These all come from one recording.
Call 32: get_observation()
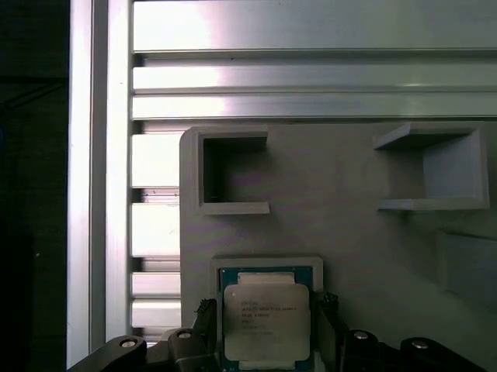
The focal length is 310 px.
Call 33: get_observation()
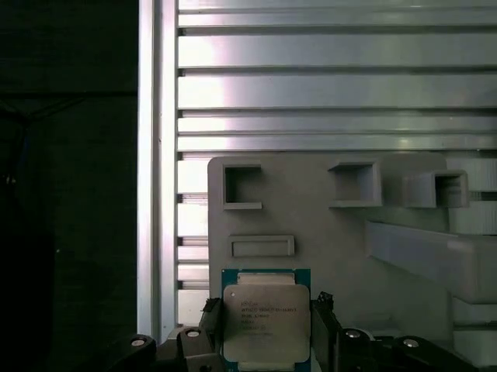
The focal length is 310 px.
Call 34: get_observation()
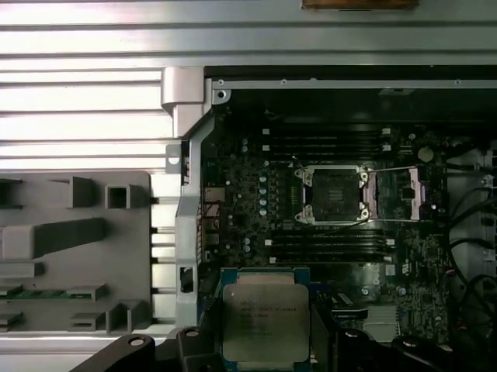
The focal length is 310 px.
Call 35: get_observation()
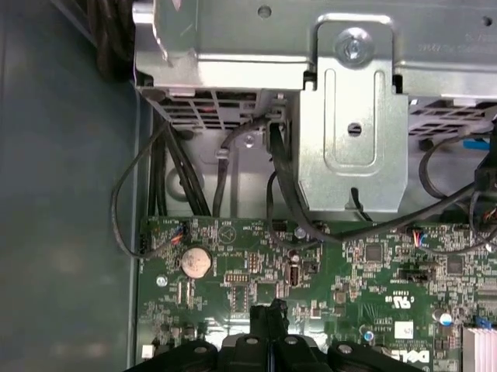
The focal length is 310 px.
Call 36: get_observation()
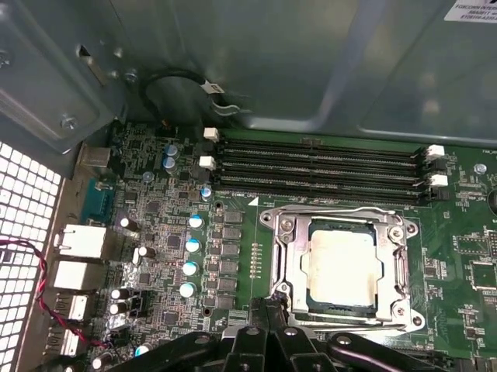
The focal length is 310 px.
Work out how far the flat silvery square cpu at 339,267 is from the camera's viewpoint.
18.7 cm
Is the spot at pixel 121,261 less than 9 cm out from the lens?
no
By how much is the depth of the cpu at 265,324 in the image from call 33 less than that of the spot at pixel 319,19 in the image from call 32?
2.9 cm
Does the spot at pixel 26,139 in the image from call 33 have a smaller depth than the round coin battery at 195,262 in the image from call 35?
no
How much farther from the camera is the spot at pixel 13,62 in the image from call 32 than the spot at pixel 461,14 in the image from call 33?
75.8 cm
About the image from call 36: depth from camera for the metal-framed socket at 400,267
19.0 cm
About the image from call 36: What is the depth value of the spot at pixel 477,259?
19.7 cm
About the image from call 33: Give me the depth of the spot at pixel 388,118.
28.6 cm
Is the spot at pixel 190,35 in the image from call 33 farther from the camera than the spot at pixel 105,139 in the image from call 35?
yes
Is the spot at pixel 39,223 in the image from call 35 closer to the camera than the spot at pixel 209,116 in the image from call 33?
yes
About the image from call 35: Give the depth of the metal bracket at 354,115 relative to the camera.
13.6 cm
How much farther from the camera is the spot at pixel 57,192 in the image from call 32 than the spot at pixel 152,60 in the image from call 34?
61.1 cm
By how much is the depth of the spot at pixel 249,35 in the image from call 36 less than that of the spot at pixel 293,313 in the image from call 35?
6.6 cm
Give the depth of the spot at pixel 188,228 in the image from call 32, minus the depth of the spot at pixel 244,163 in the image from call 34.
-22.1 cm
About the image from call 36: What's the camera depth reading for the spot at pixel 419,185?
20.4 cm
